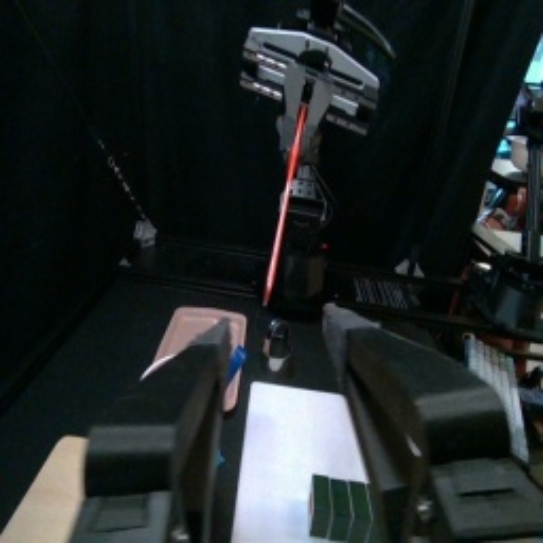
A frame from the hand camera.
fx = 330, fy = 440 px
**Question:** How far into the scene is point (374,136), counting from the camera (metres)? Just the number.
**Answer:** 0.851

